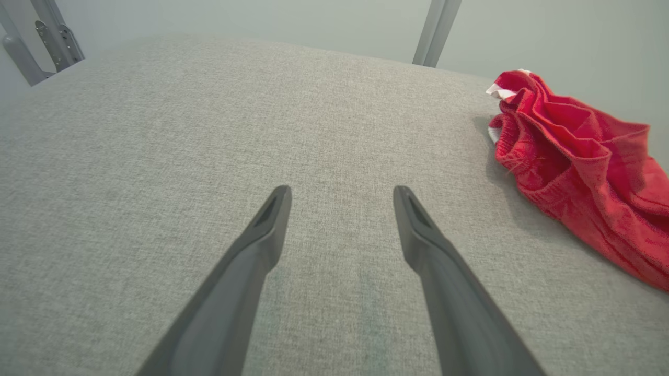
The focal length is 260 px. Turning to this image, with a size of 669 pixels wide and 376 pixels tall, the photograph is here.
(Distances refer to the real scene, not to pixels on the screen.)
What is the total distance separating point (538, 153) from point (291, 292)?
0.641 feet

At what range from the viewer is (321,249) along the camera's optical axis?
0.15 m

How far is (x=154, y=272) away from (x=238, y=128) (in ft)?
0.40

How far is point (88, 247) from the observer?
13.3cm

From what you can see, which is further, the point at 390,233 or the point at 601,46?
the point at 601,46

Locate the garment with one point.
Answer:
(580, 156)

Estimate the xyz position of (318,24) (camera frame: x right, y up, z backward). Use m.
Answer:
(-0.044, 0.389, -0.644)

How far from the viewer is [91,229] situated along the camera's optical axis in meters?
0.14

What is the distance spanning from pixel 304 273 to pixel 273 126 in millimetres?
129

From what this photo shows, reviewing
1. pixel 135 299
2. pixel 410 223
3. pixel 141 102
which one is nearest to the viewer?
pixel 410 223

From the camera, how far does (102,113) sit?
0.21m

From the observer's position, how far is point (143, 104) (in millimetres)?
222

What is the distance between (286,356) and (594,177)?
0.653 feet

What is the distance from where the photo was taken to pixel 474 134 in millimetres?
244

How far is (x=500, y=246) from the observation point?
0.16 meters

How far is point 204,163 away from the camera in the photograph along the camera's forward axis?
18.1 centimetres

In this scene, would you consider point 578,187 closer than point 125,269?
No

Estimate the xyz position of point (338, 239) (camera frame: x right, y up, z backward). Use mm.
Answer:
(2, -37, -154)
